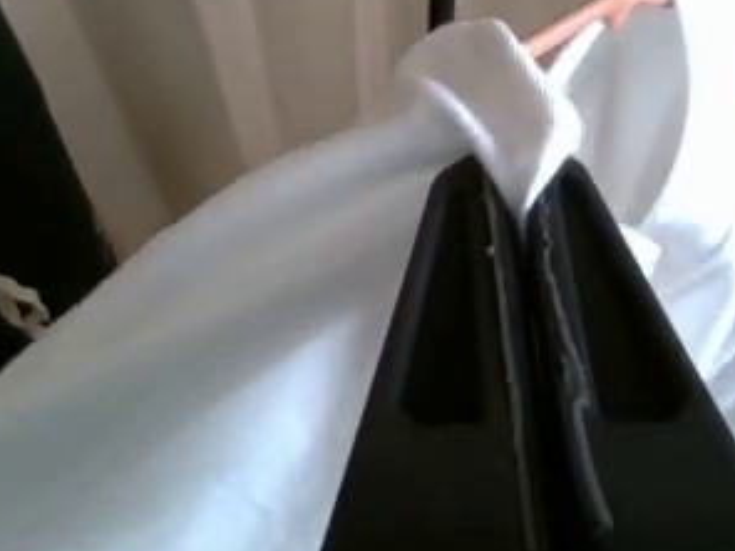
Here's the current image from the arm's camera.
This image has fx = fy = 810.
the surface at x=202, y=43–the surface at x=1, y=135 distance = 552 mm.
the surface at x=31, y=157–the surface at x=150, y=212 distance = 678 mm.
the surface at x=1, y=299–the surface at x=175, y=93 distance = 560 mm.
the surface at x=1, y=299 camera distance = 500 mm.
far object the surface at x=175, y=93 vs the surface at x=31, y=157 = The surface at x=175, y=93.
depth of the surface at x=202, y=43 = 966 mm.
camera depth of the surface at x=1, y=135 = 452 mm.
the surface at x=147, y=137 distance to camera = 1041 mm.
